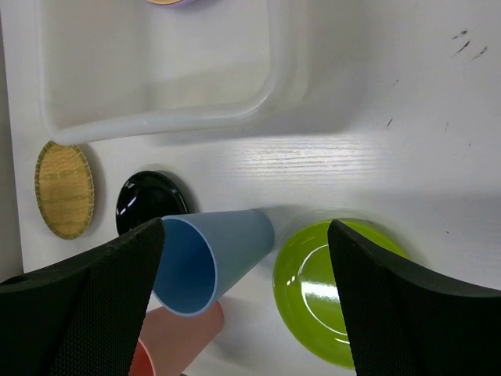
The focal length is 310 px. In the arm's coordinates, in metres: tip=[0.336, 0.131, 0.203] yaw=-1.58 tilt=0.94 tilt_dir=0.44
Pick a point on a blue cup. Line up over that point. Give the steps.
Blue cup: at (211, 248)
Going straight down, the gripper lands at: (348, 194)
Offset right in the picture: about -0.072 m
Offset up in the picture: about -0.036 m
Picture right, in the arm's axes = (cos(yaw), sin(yaw)) = (cos(-1.58), sin(-1.58)) = (-0.009, -1.000)
Picture up, in the arm's axes = (-sin(yaw), cos(yaw)) = (1.000, -0.009)
Move = offset right * picture right + offset up * picture up = -0.072 * (-0.009, -1.000) + (-0.036) * (1.000, -0.009) = (-0.035, 0.072) m
New position = tip + move = (0.336, 0.131) + (-0.035, 0.072) = (0.301, 0.203) m
Length of the move = sqrt((-0.035)^2 + 0.072^2) = 0.080 m
Already lined up (within 0.02 m)? 0.080 >= 0.02, so no
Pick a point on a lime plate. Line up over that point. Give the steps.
Lime plate: at (307, 298)
Going straight down, the gripper lands at: (348, 194)
Offset right in the picture: about -0.042 m
Offset up in the picture: about -0.115 m
Picture right, in the arm's axes = (cos(yaw), sin(yaw)) = (cos(-1.58), sin(-1.58)) = (-0.009, -1.000)
Picture up, in the arm's axes = (-sin(yaw), cos(yaw)) = (1.000, -0.009)
Move = offset right * picture right + offset up * picture up = -0.042 * (-0.009, -1.000) + (-0.115) * (1.000, -0.009) = (-0.115, 0.043) m
New position = tip + move = (0.336, 0.131) + (-0.115, 0.043) = (0.221, 0.174) m
Length of the move = sqrt((-0.115)^2 + 0.043^2) = 0.123 m
Already lined up (within 0.02 m)? 0.123 >= 0.02, so no
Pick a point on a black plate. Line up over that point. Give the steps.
Black plate: at (149, 196)
Going straight down, the gripper lands at: (348, 194)
Offset right in the picture: about -0.275 m
Offset up in the picture: about -0.014 m
Picture right, in the arm's axes = (cos(yaw), sin(yaw)) = (cos(-1.58), sin(-1.58)) = (-0.009, -1.000)
Picture up, in the arm's axes = (-sin(yaw), cos(yaw)) = (1.000, -0.009)
Move = offset right * picture right + offset up * picture up = -0.275 * (-0.009, -1.000) + (-0.014) * (1.000, -0.009) = (-0.012, 0.275) m
New position = tip + move = (0.336, 0.131) + (-0.012, 0.275) = (0.324, 0.406) m
Length of the move = sqrt((-0.012)^2 + 0.275^2) = 0.275 m
Already lined up (within 0.02 m)? 0.275 >= 0.02, so no
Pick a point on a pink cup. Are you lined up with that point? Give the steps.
Pink cup: at (173, 340)
Going straight down, the gripper lands at: (348, 194)
Offset right in the picture: about -0.154 m
Offset up in the picture: about -0.152 m
Picture right, in the arm's axes = (cos(yaw), sin(yaw)) = (cos(-1.58), sin(-1.58)) = (-0.009, -1.000)
Picture up, in the arm's axes = (-sin(yaw), cos(yaw)) = (1.000, -0.009)
Move = offset right * picture right + offset up * picture up = -0.154 * (-0.009, -1.000) + (-0.152) * (1.000, -0.009) = (-0.151, 0.155) m
New position = tip + move = (0.336, 0.131) + (-0.151, 0.155) = (0.185, 0.286) m
Length of the move = sqrt((-0.151)^2 + 0.155^2) = 0.216 m
Lined up (within 0.02 m)? 0.216 >= 0.02, so no
